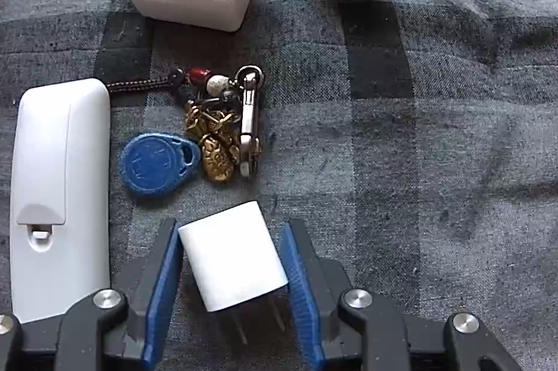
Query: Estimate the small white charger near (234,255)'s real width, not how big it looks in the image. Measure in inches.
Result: 1.0 inches
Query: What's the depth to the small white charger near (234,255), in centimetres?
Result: 10.6 centimetres
